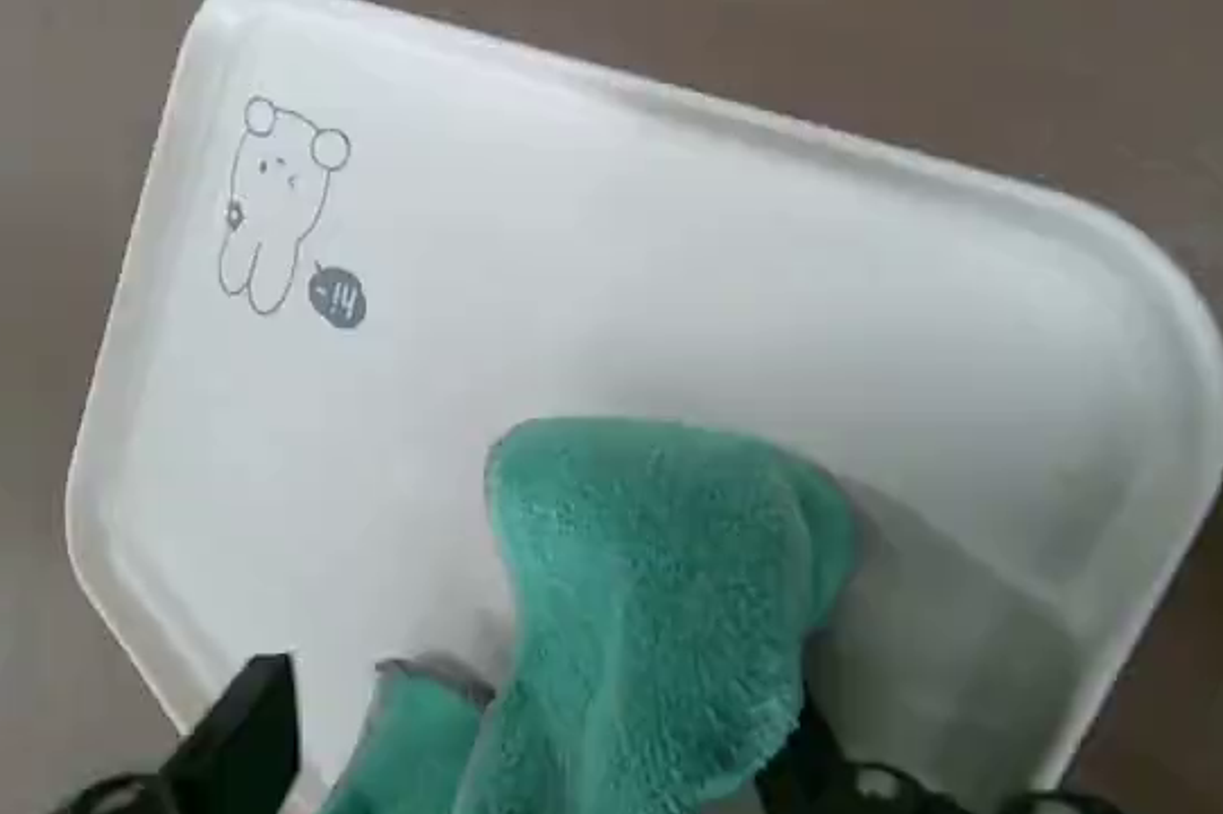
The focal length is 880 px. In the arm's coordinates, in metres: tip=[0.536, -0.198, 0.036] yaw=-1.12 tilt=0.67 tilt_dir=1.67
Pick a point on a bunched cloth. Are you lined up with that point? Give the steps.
Bunched cloth: at (645, 650)
Where the gripper would land if lowered vertically: (550, 658)
Error right in the picture ≈ 0.029 m
Error up in the picture ≈ 0.008 m
Picture right, in the arm's axes = (cos(yaw), sin(yaw)) = (cos(-1.12), sin(-1.12)) = (0.436, -0.900)
Picture up, in the arm's axes = (-sin(yaw), cos(yaw)) = (0.900, 0.436)
Move = error right * picture right + error up * picture up = 0.029 * (0.436, -0.900) + 0.008 * (0.900, 0.436) = (0.020, -0.023) m
Goal = tip + move = (0.536, -0.198) + (0.020, -0.023) = (0.556, -0.221) m
Distance to move = sqrt(0.020^2 + (-0.023)^2) = 0.030 m
Lined up (within 0.02 m)? 0.030 >= 0.02, so no
